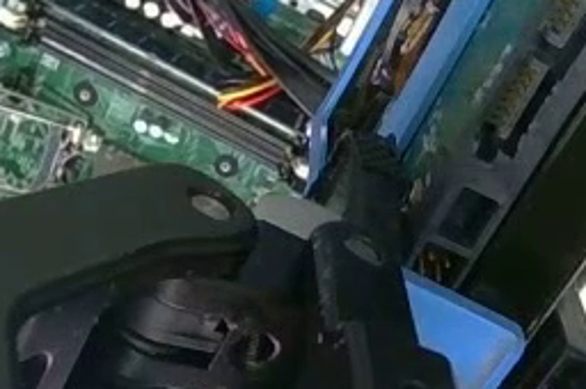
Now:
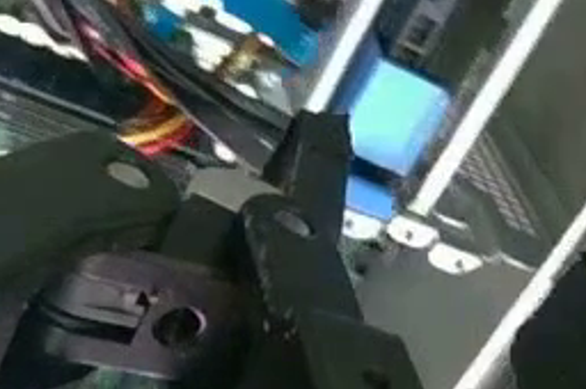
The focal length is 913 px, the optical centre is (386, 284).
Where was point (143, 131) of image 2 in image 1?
[242, 89]
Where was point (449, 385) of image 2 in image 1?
hidden
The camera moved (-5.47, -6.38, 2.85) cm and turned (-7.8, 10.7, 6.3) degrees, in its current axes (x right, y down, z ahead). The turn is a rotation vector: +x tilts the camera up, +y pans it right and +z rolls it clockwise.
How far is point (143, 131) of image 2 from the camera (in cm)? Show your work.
Same point in image 1: (242, 89)
Lens distortion: small
Corrected for the turn = (242, 89) rotated by (7.8, -10.7, -6.3) degrees = (20, -31)
Disparity in y = -31 - 131 = -162 px
Pixels from centre = -31 - 284 = -315 px
Depth = (focal length × move down - pixels from centre × move ahead) / disparity = (913 × (-6.38) - (-315) × 2.85) / (-162) = (-5824.94 - (-897.75)) / (-162) = -4927.19 / (-162) = 30.4 cm
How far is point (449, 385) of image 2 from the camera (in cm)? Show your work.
Same point in image 1: hidden, so can't triangulate
Estimated depth ≈ 29.1 cm
